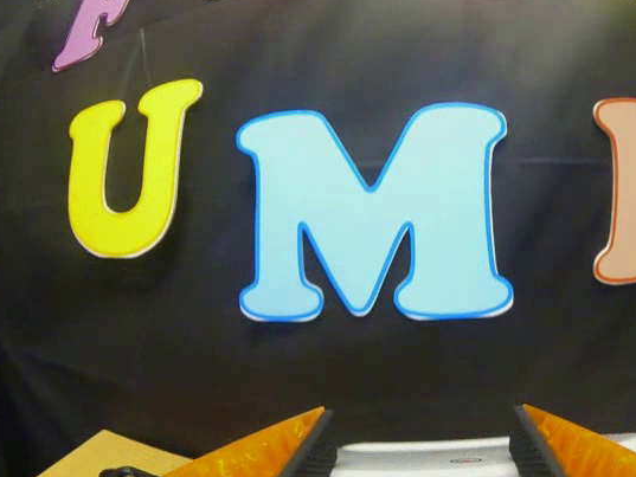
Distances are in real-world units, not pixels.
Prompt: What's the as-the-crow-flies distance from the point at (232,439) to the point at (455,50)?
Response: 74.3 centimetres

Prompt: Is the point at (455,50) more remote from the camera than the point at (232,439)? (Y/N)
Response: N

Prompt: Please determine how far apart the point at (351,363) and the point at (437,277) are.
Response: 17.4 centimetres

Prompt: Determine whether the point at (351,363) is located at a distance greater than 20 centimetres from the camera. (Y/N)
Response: Y

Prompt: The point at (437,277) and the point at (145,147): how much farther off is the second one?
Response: 11.1 centimetres

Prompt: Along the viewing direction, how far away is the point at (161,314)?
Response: 53.9 centimetres

